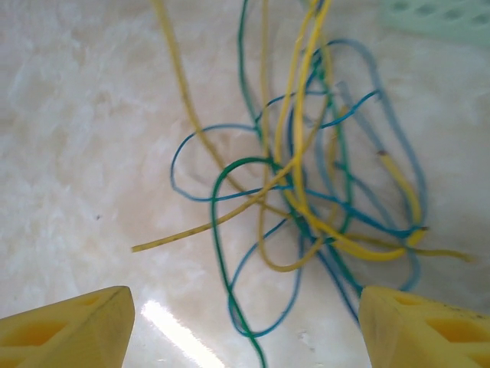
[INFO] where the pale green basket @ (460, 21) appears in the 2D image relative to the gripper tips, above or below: above
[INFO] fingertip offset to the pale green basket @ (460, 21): 13.3 centimeters to the right / 8.5 centimeters up / 14.1 centimeters forward
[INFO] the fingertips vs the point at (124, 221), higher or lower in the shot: lower
